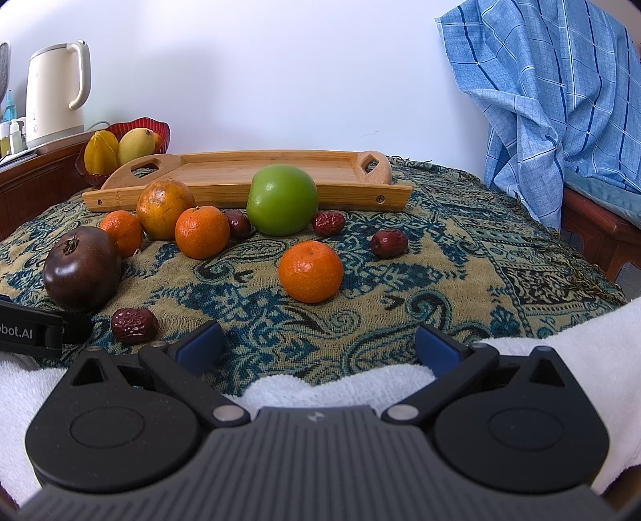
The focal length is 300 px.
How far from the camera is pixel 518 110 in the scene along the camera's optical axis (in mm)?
407

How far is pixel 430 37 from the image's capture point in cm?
54.7

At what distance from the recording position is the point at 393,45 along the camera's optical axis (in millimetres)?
569

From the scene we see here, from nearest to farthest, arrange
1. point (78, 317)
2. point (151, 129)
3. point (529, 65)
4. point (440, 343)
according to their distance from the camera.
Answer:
point (440, 343)
point (78, 317)
point (529, 65)
point (151, 129)

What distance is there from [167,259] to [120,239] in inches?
1.80

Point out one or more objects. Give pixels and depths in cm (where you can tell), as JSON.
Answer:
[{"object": "tangerine", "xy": [311, 271], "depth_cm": 16.2}, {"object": "white towel", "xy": [561, 345]}, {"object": "blue checked cloth", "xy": [557, 100]}, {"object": "date", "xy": [134, 325], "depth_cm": 13.4}]

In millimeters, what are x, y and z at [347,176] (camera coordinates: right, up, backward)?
(39, 107, -388)

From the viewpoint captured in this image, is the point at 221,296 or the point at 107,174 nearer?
the point at 221,296

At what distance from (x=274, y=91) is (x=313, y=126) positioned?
0.131 m

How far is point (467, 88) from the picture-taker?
51.6cm

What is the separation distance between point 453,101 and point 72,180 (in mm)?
917

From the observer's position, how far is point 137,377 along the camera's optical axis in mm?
75

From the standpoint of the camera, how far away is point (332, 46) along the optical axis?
580 mm

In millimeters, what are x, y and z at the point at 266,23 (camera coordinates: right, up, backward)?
(-125, 564, -552)

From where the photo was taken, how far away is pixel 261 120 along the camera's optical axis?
0.671 m

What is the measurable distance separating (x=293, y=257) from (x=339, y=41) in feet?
2.141

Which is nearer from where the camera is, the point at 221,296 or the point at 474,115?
the point at 221,296

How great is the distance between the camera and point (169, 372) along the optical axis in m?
0.070
